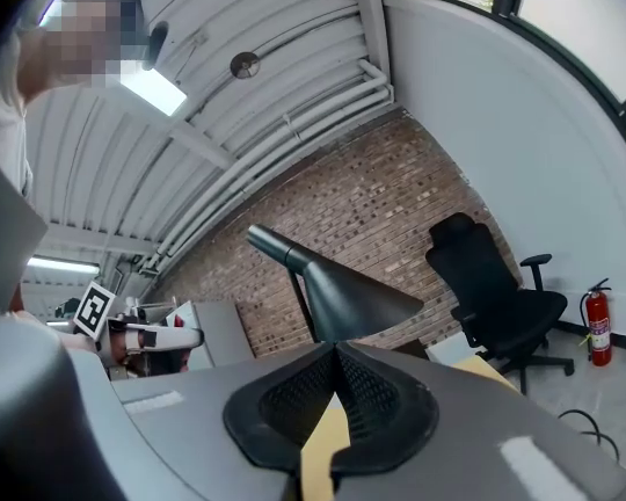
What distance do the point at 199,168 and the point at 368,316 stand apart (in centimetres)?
238.1

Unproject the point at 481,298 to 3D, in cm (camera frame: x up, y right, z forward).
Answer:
(-31.0, 108.1, 80.9)

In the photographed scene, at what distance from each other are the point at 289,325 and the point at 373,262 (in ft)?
3.28

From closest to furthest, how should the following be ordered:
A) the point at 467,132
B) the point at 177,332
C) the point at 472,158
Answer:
1. the point at 177,332
2. the point at 467,132
3. the point at 472,158

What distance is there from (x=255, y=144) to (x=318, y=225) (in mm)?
1244

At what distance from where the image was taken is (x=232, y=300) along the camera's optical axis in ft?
6.15

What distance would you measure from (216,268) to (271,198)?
1.13 meters

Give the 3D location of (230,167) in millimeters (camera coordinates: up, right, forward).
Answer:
(901, -918, 1767)

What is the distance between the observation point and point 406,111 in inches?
57.83

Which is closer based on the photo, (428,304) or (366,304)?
(366,304)

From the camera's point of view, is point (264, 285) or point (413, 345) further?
point (264, 285)

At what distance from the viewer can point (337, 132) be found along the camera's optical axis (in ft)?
5.55

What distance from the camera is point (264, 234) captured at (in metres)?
0.33

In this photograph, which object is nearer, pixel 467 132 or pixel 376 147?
pixel 467 132

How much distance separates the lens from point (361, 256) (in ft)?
4.78

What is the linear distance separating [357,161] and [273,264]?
4.404 feet

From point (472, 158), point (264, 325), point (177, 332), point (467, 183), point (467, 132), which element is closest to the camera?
point (177, 332)

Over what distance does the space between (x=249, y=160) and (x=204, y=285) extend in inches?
66.68

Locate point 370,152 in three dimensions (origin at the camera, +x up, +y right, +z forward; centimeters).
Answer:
(98.4, 55.0, 156.1)

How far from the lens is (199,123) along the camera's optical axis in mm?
1354

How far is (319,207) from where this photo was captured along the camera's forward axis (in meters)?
1.68

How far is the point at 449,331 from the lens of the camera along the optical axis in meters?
1.08

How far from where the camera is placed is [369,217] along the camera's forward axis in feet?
4.84
